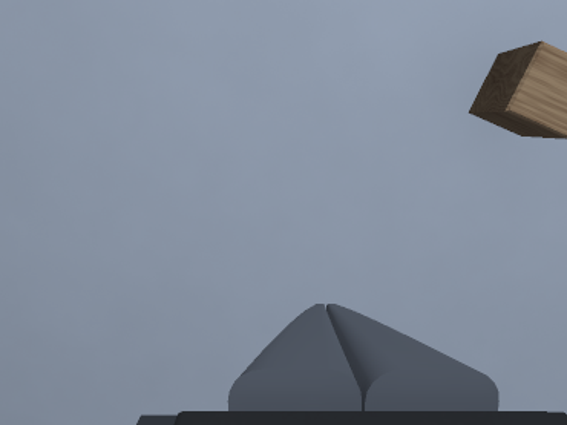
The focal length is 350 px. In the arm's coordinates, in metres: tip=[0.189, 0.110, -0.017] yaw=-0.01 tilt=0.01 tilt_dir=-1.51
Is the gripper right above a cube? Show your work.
Cube: pixel (537, 91)
Going straight down, the gripper lands at: (309, 253)
Gap right in the picture ~ 0.093 m
Gap up in the picture ~ 0.084 m
Picture right, in the arm's axes = (cos(yaw), sin(yaw)) = (cos(-0.01), sin(-0.01)) = (1.000, -0.010)
Picture up, in the arm's axes = (-sin(yaw), cos(yaw)) = (0.010, 1.000)
Move = gap right * picture right + gap up * picture up = 0.093 * (1.000, -0.010) + 0.084 * (0.010, 1.000) = (0.094, 0.083) m
Goal = tip + move = (0.189, 0.110) + (0.094, 0.083) = (0.283, 0.193) m
Length of the move = sqrt(0.094**2 + 0.083**2) = 0.125 m
Lined up (within 0.02 m)? 0.125 >= 0.02, so no
